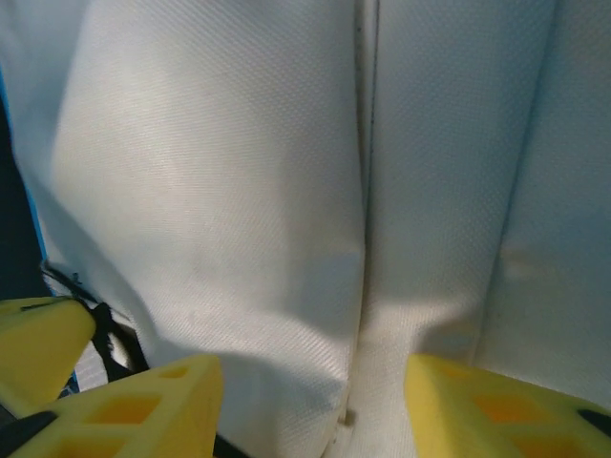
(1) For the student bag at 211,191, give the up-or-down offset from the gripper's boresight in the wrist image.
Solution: up 3.9 centimeters
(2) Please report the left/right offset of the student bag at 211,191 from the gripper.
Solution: left 2.7 centimeters
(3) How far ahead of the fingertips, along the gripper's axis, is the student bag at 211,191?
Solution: approx. 2.5 centimeters
